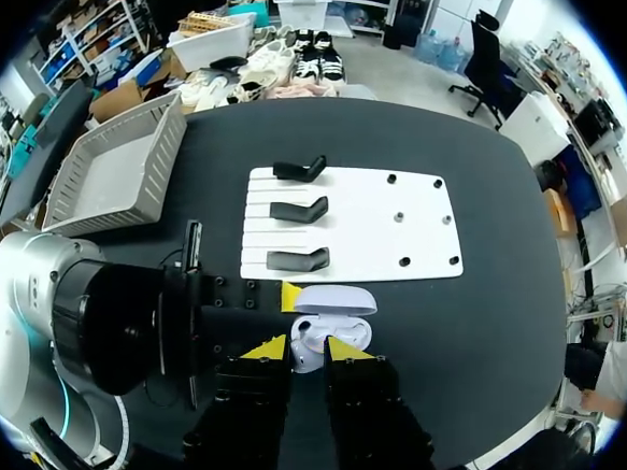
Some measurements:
Q1. For the spot at (314, 60) and the spot at (431, 155), which is farther from the camera?
A1. spot at (314, 60)

Q2. Where in the image do you see the flat white board, and how far from the camera (in centimeters)?
A2. (373, 237), 28.0 cm

